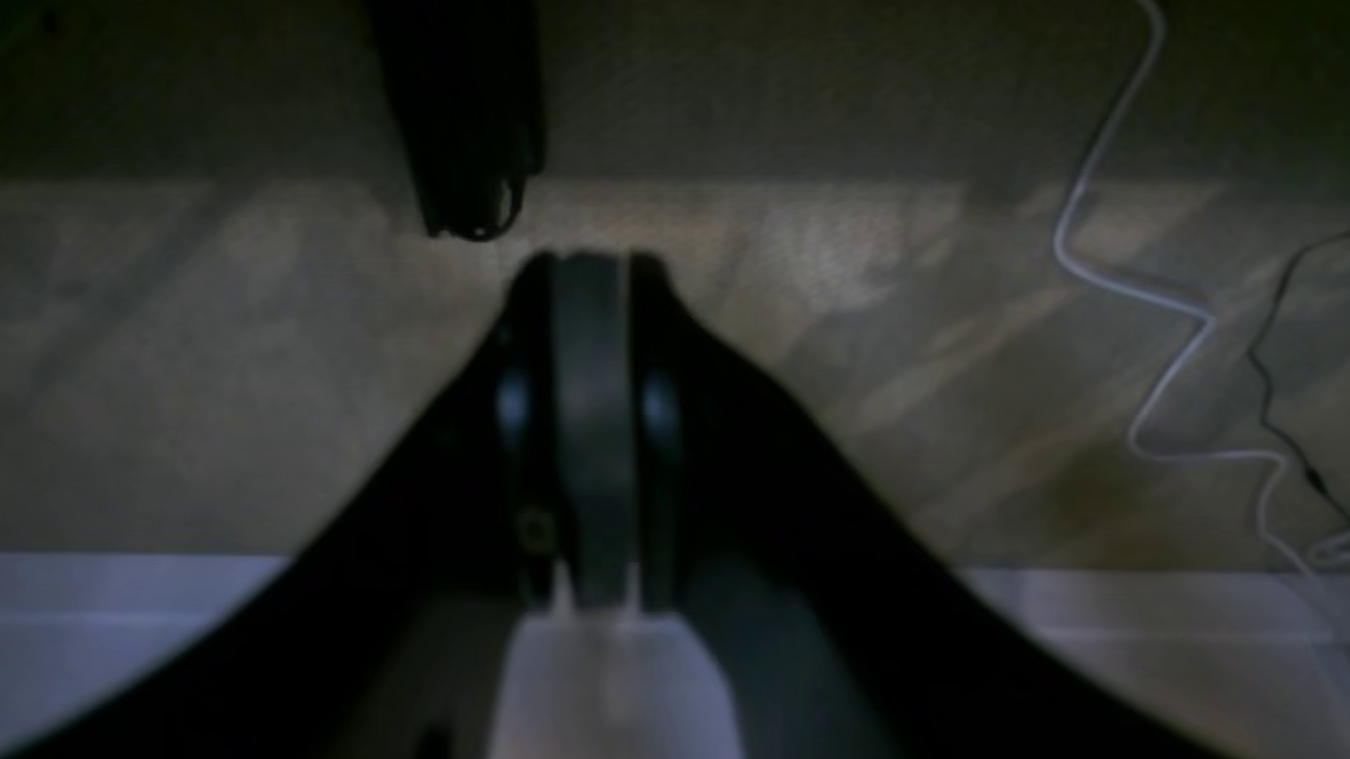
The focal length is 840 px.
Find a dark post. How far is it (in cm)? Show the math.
Location: (457, 26)
Edge pixels: (377, 42), (531, 7)
Apparent span = sqrt((531 - 377)^2 + (42 - 7)^2) = 158 px
True span: about 10.9 cm
Depth = focal length * true span / apparent span = 840 * 10.9 / 158 = 57.9 cm
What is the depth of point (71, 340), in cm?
84.3
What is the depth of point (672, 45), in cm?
61.9
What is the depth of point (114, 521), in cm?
105.2
